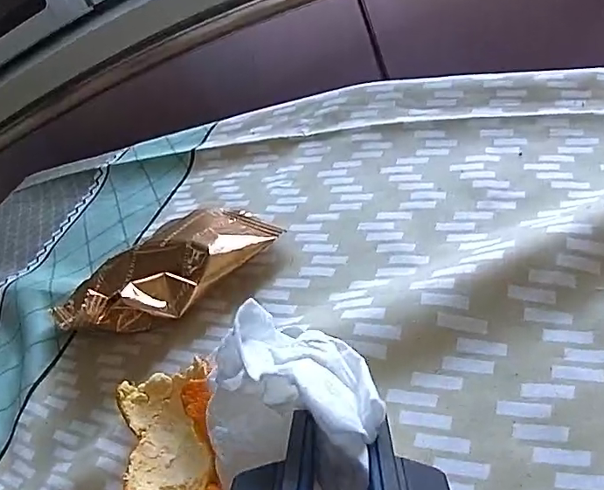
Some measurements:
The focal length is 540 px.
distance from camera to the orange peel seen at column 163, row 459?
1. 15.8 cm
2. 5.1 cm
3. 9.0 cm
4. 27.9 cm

1.

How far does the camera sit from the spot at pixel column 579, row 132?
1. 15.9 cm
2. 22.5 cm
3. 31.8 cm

2.

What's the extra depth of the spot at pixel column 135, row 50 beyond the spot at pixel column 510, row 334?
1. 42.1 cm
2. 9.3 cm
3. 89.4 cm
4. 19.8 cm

1.

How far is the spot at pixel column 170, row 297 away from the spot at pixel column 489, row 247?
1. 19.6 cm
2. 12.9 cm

2.

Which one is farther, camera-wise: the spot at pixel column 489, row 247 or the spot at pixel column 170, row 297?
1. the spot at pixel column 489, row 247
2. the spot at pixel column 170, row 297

2.

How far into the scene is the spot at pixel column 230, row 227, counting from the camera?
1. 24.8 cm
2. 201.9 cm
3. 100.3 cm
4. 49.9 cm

1.

